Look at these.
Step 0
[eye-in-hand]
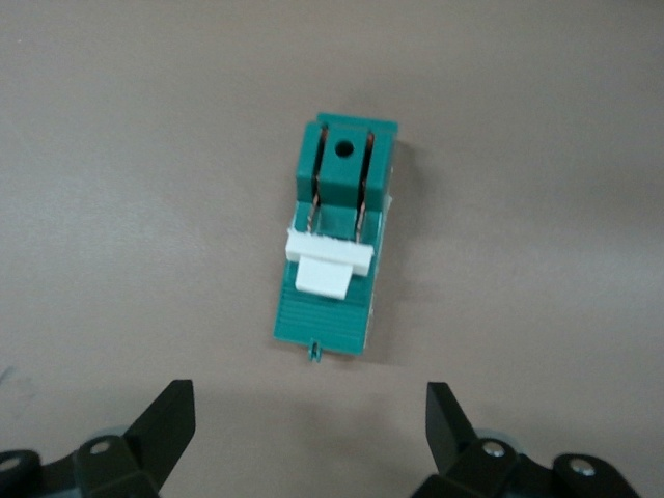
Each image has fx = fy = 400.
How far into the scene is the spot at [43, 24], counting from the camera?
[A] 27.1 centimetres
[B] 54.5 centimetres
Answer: [A] 27.1 centimetres
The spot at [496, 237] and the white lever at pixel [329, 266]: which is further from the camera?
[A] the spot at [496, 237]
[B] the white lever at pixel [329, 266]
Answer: [A] the spot at [496, 237]
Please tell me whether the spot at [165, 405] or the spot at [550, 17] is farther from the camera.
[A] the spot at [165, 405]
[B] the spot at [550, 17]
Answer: [B] the spot at [550, 17]
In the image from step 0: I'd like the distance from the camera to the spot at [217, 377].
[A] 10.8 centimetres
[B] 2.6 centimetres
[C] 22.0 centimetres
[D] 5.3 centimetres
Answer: [C] 22.0 centimetres
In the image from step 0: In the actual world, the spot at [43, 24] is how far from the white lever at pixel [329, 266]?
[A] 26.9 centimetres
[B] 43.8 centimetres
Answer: [A] 26.9 centimetres
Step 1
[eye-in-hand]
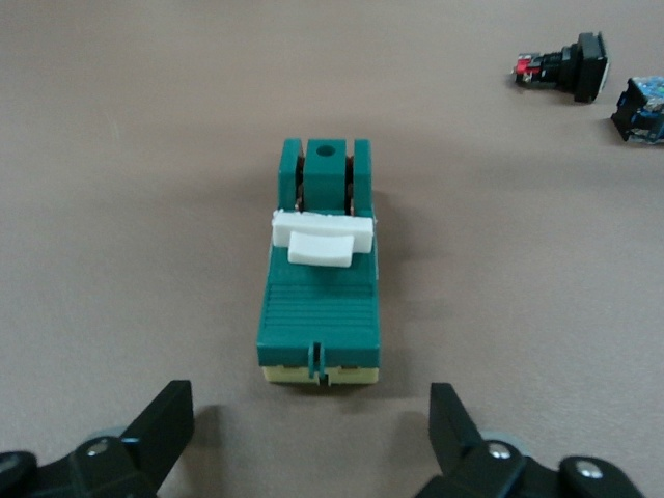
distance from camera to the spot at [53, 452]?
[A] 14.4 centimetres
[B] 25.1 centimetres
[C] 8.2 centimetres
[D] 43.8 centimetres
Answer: [A] 14.4 centimetres
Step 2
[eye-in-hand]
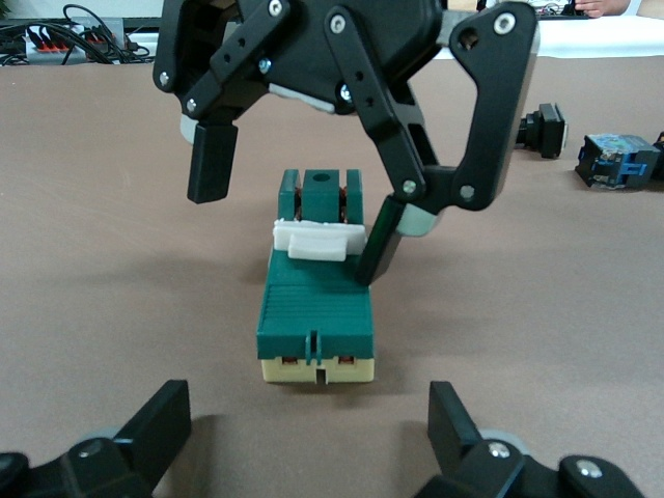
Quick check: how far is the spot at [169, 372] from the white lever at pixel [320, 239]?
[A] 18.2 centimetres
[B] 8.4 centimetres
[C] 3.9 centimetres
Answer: [B] 8.4 centimetres
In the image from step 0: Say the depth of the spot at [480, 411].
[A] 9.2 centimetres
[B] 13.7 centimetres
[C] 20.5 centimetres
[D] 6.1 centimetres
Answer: [C] 20.5 centimetres
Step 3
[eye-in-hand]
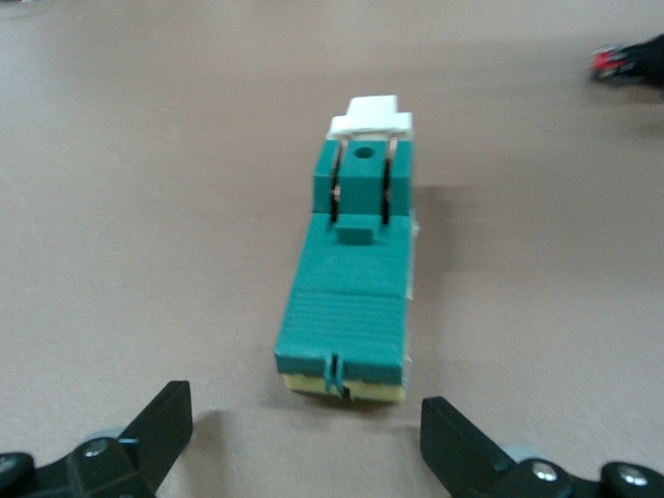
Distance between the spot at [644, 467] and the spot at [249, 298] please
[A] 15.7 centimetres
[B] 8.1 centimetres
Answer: [A] 15.7 centimetres
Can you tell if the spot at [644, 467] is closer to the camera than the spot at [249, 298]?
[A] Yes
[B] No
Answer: [A] Yes
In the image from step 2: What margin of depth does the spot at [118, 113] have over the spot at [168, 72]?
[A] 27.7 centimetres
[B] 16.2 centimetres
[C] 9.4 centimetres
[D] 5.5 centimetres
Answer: [A] 27.7 centimetres
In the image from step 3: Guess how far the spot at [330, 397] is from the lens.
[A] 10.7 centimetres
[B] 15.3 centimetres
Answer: [B] 15.3 centimetres
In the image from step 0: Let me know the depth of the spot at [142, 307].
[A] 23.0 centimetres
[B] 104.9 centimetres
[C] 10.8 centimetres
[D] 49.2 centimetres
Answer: [A] 23.0 centimetres
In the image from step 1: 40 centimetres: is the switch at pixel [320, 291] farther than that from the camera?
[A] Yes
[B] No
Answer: [B] No
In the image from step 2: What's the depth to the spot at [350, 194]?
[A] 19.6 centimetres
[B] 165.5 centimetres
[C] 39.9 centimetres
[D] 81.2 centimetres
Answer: [A] 19.6 centimetres
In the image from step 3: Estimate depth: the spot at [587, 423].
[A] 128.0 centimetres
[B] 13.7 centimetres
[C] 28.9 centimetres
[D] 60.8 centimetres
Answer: [B] 13.7 centimetres
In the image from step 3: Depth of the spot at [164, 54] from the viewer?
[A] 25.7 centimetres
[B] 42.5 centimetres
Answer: [B] 42.5 centimetres
